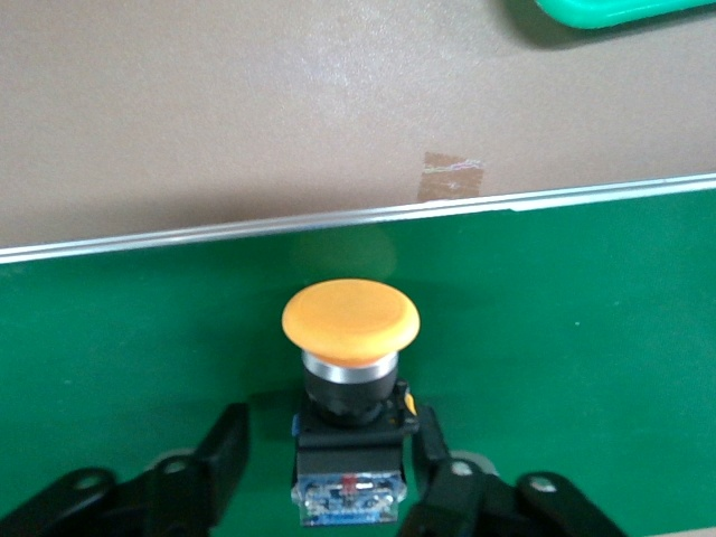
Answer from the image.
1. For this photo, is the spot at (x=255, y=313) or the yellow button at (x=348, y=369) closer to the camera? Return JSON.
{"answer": "yellow button at (x=348, y=369)"}
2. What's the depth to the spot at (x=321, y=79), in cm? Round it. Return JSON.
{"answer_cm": 19}
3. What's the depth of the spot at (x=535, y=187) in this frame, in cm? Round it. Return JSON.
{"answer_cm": 21}
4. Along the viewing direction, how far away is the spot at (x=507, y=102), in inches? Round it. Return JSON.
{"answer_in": 8}
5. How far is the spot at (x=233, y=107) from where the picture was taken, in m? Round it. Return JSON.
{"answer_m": 0.19}
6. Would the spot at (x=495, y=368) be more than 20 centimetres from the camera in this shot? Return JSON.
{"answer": false}
